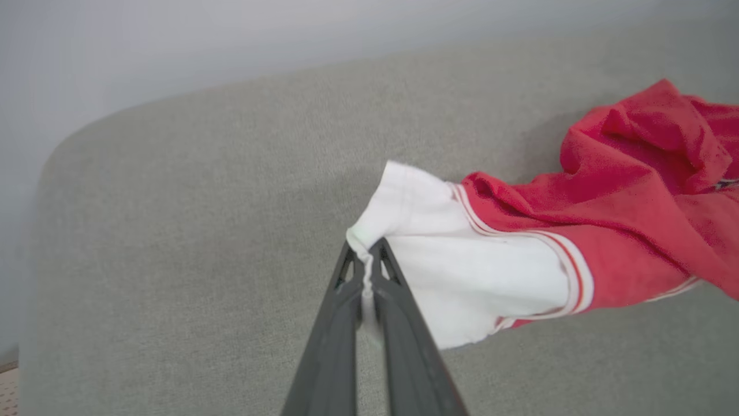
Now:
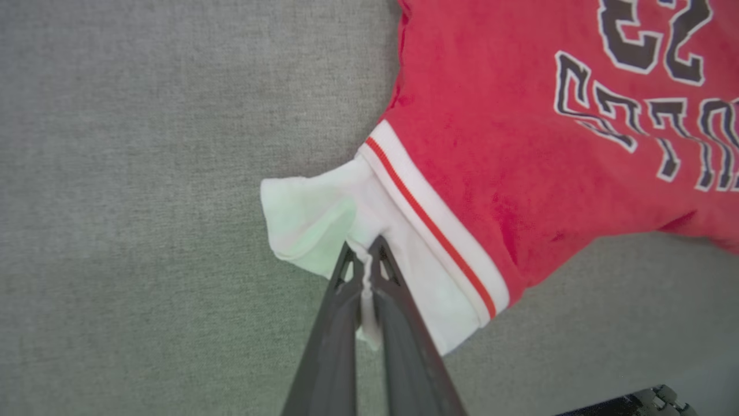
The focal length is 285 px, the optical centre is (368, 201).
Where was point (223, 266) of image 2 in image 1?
out of view
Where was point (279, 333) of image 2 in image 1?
out of view
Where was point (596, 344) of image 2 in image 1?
out of view
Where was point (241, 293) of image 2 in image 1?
out of view
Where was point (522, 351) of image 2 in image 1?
out of view
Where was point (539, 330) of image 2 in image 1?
out of view
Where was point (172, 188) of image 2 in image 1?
out of view
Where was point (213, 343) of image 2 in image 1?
out of view
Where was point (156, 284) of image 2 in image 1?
out of view
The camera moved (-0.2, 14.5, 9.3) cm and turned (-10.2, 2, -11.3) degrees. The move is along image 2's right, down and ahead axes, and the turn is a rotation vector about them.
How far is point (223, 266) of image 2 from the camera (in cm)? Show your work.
Match in image 1: out of view, so can't triangulate
Depth ≈ 13.6 cm
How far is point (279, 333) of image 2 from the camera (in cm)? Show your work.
Match in image 1: out of view, so can't triangulate
Depth ≈ 14.0 cm
